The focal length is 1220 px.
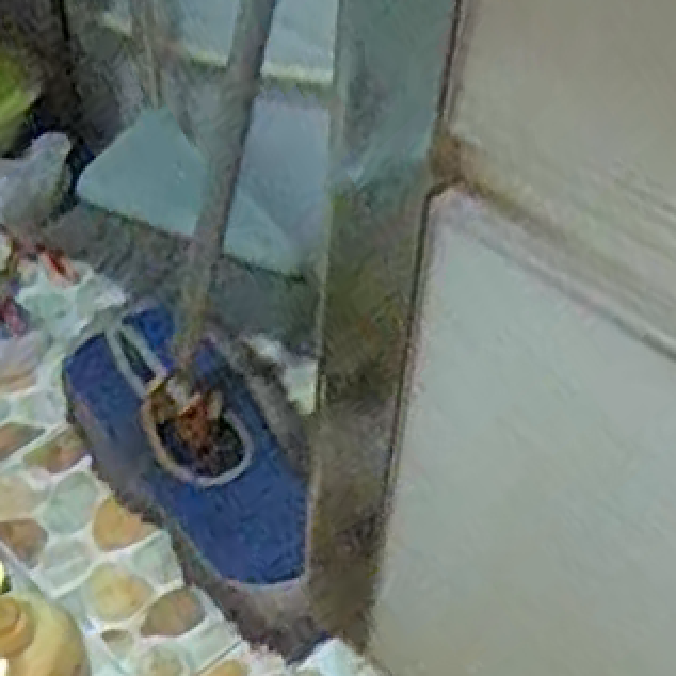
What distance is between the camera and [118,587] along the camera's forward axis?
104.2 cm

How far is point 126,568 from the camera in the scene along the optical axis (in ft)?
3.466

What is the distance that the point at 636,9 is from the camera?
16.32 inches

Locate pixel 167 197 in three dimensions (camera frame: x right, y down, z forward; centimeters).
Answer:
(-17.6, -14.3, 127.1)

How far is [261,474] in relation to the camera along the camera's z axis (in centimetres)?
107.6

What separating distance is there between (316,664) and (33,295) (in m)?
0.544

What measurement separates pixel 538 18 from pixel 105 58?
942 millimetres

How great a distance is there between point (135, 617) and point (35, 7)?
0.689m

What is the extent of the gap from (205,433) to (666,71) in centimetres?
72.6

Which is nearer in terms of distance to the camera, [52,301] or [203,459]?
[203,459]

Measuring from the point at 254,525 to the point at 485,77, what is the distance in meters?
0.692

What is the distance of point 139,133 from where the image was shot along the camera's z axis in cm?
126.7

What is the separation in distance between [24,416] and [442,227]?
826 mm

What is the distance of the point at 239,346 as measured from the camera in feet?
3.643

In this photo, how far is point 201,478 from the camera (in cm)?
108.9

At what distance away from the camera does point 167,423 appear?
1.107m

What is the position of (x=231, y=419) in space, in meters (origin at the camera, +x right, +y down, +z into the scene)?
(-0.096, 0.073, 1.099)

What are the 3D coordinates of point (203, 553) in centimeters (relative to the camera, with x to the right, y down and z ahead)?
(-11.7, 18.8, 105.4)

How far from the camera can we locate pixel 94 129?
128.7cm
